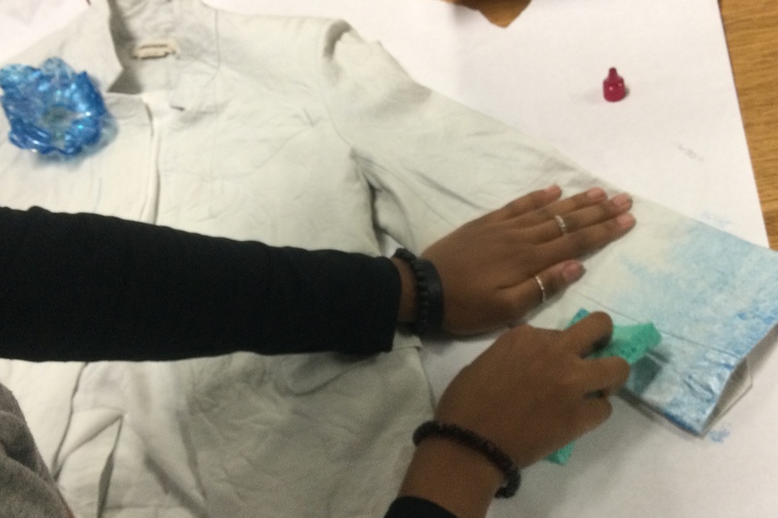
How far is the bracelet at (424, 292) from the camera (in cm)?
75.7
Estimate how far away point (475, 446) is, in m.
0.619
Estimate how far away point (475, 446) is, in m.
0.619
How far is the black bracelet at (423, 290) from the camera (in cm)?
75.7
